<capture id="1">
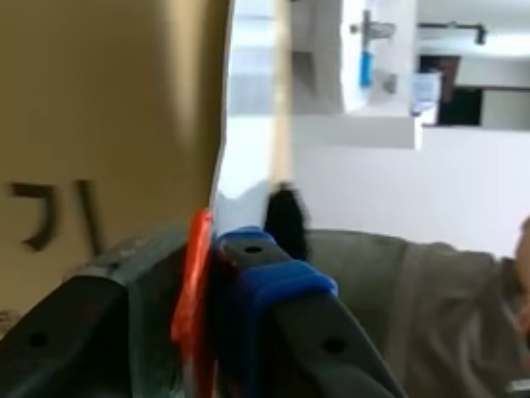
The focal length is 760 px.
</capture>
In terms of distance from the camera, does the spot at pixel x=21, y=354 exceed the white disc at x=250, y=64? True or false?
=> False.
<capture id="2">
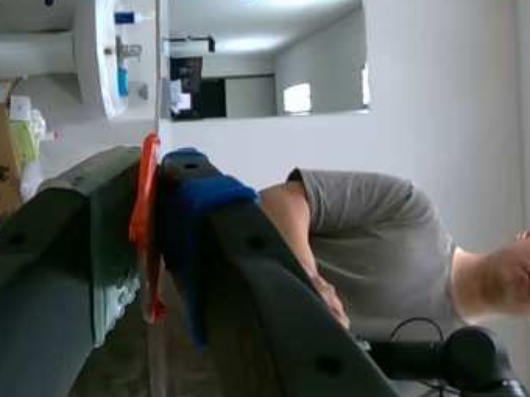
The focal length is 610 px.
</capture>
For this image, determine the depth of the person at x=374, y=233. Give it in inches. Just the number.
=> 43.4
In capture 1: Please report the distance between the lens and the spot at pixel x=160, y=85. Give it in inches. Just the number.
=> 4.4
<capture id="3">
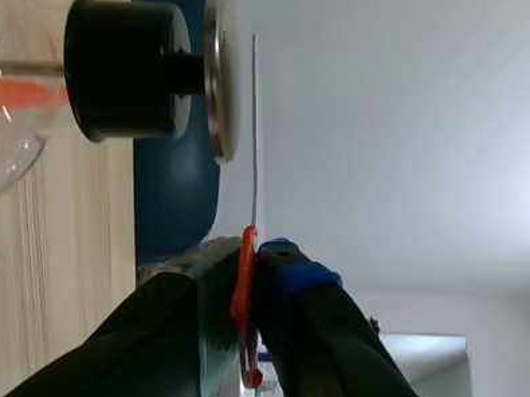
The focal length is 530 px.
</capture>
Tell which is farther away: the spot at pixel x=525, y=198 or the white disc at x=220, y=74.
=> spot at pixel x=525, y=198
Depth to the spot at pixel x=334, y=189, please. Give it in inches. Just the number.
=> 69.9
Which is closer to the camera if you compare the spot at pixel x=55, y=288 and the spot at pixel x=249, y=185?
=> spot at pixel x=55, y=288
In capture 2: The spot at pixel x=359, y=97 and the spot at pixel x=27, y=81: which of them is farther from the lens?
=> spot at pixel x=359, y=97
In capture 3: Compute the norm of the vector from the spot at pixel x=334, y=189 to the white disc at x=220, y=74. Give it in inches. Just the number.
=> 65.6
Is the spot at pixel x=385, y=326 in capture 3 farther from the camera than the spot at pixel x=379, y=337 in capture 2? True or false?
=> True.
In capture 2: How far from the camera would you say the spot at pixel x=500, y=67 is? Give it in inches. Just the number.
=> 102.4
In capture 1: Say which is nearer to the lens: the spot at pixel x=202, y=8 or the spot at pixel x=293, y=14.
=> spot at pixel x=202, y=8
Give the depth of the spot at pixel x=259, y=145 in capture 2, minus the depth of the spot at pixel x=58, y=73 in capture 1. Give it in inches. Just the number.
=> 94.8
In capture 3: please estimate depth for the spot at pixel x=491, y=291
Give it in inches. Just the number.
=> 96.8
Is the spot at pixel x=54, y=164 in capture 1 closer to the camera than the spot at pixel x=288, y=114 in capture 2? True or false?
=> True.
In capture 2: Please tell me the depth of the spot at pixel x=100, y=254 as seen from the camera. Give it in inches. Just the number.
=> 4.0
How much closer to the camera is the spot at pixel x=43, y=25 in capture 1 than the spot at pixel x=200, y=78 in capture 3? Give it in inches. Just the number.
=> 1.1
